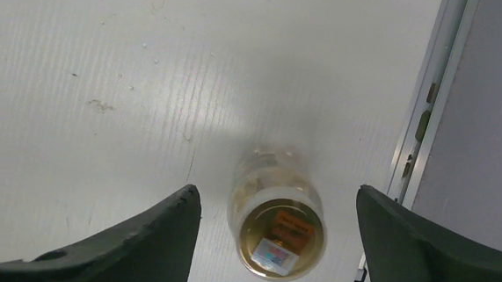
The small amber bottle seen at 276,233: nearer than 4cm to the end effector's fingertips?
yes
